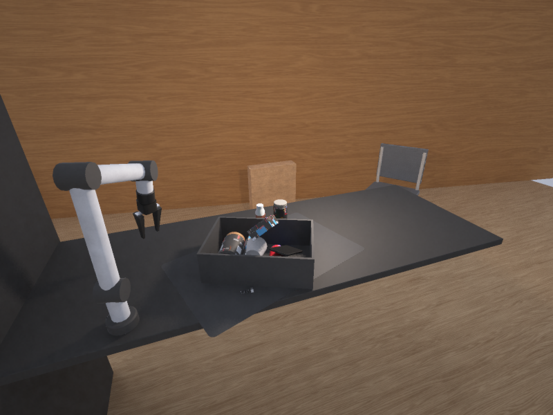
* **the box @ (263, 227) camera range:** 37.2 inches
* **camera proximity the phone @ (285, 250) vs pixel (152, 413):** The phone @ (285, 250)
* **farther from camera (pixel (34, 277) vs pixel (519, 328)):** Pixel (519, 328)
